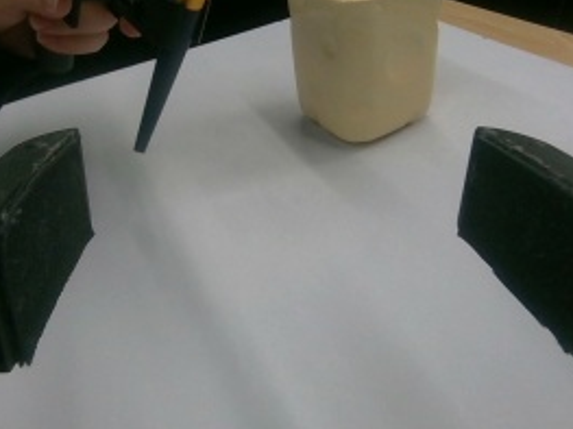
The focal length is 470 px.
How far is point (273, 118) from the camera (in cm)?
40.6
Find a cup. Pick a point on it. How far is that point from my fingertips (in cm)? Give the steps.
Where the fingertips would meet: pixel (278, 203), depth ≈ 11.2 cm
Cup: pixel (362, 1), depth ≈ 28.2 cm
Ahead = object depth - fingertip depth = 28.2 - 11.2 = 17.0 cm
Right of the fingertips ≈ 6.4 cm
Down from the fingertips ≈ -10.9 cm
Distance = √(ahead² + right² + down²) = √(17.0² + 6.4² + (-10.9)²) = 21.2 cm
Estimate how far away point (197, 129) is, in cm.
41.1
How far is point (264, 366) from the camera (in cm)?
22.2
